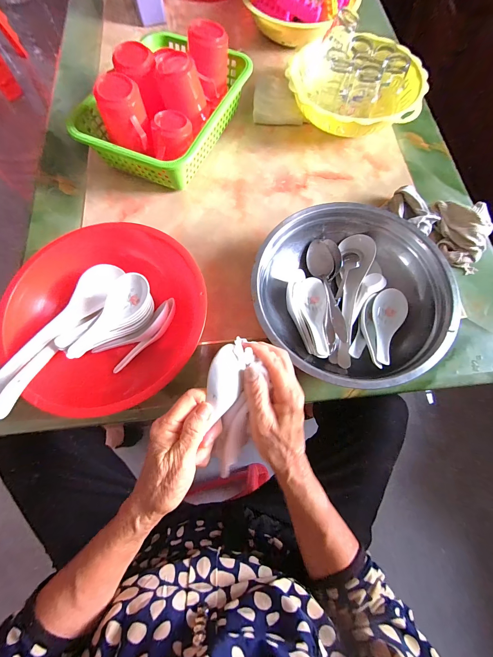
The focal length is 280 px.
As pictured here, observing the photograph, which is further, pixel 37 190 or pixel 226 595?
pixel 37 190

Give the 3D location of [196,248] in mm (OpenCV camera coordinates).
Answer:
(-82, -132, 454)

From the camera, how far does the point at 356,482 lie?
1.495 ft

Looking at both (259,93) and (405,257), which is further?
(259,93)

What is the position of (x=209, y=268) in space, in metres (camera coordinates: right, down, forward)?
(-0.058, -0.096, 0.439)

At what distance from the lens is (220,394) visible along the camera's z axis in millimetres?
264

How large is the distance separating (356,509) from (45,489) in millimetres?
480

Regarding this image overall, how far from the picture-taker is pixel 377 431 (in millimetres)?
456

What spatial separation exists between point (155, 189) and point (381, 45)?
0.470 meters

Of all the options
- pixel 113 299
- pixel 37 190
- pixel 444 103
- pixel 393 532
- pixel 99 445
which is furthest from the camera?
pixel 444 103

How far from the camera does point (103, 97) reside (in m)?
0.390

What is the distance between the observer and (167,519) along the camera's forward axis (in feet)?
1.347

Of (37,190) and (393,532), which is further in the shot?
(393,532)

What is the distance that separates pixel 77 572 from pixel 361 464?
0.405 meters

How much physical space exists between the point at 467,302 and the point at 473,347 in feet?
0.226

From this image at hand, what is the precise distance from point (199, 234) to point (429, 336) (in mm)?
375

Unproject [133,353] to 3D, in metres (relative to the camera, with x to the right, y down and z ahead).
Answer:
(-0.158, 0.035, 0.385)

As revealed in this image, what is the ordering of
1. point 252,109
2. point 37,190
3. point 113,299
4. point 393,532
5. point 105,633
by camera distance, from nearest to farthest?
point 105,633 < point 113,299 < point 37,190 < point 252,109 < point 393,532

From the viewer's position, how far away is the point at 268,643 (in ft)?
0.673

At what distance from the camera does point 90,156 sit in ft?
1.712

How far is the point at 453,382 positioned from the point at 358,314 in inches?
6.52

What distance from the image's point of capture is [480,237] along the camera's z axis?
0.423 m

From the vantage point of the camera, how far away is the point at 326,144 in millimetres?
536
